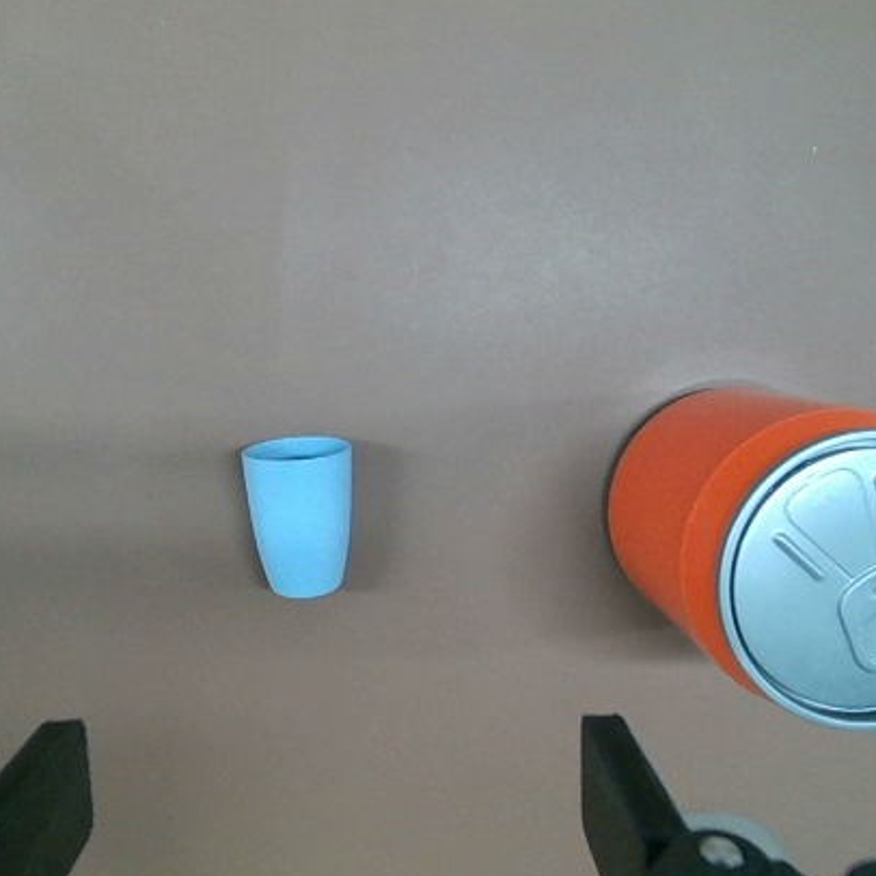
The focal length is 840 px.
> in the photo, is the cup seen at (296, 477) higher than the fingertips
Yes.
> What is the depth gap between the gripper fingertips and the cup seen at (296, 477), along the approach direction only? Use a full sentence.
The forward distance from the fingertips along the tool axis to the cup seen at (296, 477) is 421 mm.
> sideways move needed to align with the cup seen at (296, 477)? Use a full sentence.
Relative to the jaws, the side-to-side position of the cup seen at (296, 477) is 52 mm left.
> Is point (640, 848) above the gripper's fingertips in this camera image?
No.
